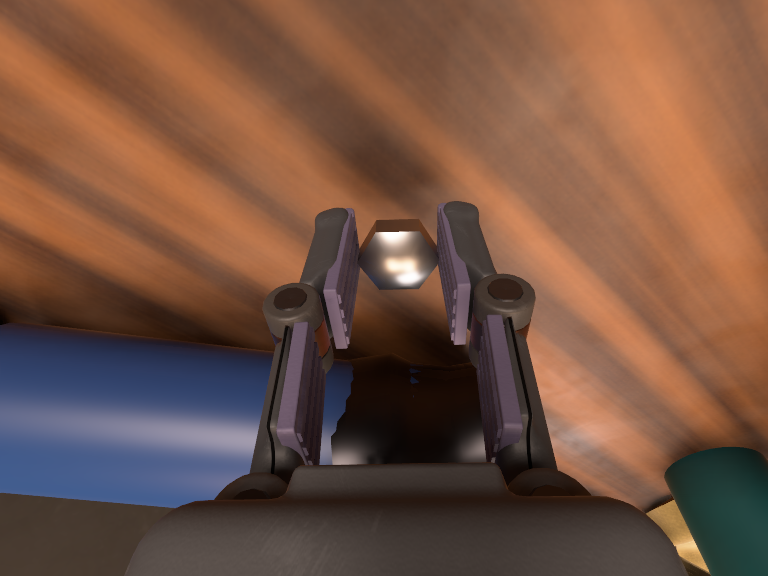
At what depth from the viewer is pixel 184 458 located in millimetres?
172

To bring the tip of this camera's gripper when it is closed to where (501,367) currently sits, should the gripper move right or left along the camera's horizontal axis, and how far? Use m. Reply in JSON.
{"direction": "right", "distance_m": 0.020}

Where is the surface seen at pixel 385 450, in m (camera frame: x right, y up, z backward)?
(0.001, -0.070, -0.173)

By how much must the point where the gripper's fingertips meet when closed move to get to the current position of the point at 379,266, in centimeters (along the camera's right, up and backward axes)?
(-0.6, -0.2, -0.5)

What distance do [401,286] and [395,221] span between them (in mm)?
24

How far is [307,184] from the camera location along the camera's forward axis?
167 mm

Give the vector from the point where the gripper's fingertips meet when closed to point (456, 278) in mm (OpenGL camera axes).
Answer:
(15, -7, 28)

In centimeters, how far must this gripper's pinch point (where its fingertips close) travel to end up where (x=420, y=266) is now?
1.0

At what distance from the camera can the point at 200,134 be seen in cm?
15.4

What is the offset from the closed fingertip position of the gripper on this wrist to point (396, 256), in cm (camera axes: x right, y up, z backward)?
(0.0, 0.1, -0.2)

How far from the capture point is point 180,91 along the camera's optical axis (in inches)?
5.67

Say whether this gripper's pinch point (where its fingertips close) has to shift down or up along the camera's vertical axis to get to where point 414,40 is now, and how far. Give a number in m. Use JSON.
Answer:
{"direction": "up", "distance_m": 0.071}

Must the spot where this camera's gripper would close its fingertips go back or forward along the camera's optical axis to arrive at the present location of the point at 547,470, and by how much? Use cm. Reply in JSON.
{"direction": "back", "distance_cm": 6.9}

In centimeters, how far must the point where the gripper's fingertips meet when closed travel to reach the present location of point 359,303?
7.9

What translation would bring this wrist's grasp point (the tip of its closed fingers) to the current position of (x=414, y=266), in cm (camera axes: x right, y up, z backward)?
(0.6, -0.2, -0.5)

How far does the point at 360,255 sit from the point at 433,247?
0.087ft

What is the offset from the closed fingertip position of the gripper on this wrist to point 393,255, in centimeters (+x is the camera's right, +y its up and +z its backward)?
(-0.1, 0.1, -0.2)

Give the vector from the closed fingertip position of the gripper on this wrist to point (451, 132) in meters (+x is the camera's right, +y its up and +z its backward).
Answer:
(0.021, 0.048, -0.015)

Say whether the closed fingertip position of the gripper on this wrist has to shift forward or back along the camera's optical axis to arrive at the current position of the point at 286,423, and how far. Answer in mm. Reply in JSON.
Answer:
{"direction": "back", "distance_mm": 58}
